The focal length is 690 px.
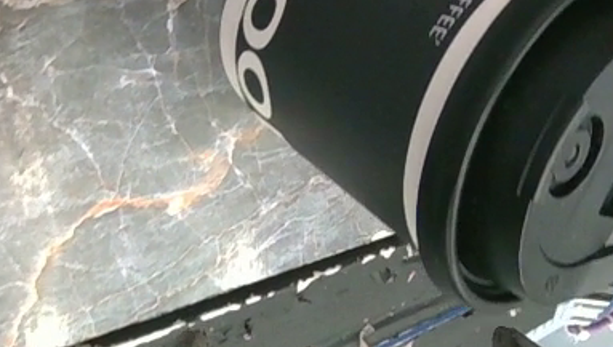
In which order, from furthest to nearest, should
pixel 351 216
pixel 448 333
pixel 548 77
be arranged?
pixel 448 333, pixel 351 216, pixel 548 77

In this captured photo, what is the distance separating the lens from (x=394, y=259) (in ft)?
1.07

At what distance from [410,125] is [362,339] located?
21.0 centimetres

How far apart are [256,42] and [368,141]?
0.06 metres

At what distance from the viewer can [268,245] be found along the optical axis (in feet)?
0.89

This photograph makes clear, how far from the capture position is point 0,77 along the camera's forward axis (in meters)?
0.19

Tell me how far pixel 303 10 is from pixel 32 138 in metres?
0.08

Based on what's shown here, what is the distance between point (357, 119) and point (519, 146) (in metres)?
0.04

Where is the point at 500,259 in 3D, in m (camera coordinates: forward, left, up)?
(0.144, -0.041, -0.018)

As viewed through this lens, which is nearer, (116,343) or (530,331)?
(116,343)

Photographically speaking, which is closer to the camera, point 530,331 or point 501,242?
point 501,242

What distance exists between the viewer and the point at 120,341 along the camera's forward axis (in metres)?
0.24

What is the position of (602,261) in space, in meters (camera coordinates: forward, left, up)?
(0.168, -0.075, -0.022)

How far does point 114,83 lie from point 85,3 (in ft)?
0.08

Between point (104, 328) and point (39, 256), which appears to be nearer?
point (39, 256)

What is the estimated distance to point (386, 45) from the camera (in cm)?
15.6

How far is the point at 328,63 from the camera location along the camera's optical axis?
0.560 feet

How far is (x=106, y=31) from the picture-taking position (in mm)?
199

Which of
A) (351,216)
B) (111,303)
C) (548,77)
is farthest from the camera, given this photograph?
(351,216)

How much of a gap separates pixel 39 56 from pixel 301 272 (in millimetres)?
139

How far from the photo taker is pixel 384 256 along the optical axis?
1.048 feet

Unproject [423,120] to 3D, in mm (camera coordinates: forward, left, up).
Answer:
(142, -24, 11)

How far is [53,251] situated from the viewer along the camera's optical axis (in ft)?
0.70
